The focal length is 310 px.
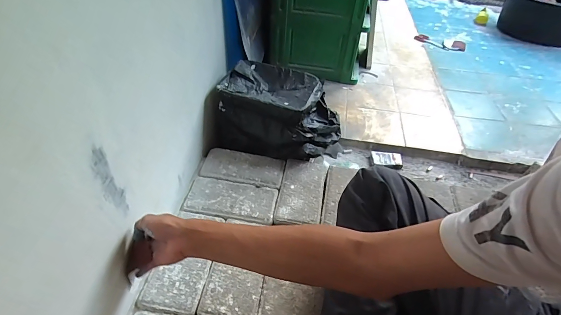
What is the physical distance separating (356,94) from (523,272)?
44.25 inches

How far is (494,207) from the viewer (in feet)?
0.868

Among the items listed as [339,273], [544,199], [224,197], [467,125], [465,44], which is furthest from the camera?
[465,44]

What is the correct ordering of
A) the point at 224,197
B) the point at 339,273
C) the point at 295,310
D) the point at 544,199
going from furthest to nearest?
1. the point at 224,197
2. the point at 295,310
3. the point at 339,273
4. the point at 544,199

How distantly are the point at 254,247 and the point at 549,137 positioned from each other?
50.24 inches

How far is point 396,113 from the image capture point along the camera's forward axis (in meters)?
1.203

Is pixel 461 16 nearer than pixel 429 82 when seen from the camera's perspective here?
No

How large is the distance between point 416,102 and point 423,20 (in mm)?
1113

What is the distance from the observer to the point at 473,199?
0.800 metres

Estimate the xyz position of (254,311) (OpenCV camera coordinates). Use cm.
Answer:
(-4.6, 27.9, 56.8)

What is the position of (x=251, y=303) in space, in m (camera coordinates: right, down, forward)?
(-0.052, 0.269, 0.575)

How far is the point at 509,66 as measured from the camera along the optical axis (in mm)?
1568

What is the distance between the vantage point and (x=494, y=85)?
1.425 m

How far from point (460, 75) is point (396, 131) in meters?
0.616

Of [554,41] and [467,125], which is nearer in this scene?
[467,125]

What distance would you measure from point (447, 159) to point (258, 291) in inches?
32.12

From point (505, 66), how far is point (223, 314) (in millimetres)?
1743

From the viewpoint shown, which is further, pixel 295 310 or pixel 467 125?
pixel 467 125

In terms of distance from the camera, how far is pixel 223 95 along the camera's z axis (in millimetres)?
810

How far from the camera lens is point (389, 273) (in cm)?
32.9

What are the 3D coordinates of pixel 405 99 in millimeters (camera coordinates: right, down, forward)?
(508, -236, 1276)

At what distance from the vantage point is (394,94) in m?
1.310

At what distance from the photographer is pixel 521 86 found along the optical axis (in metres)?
1.455
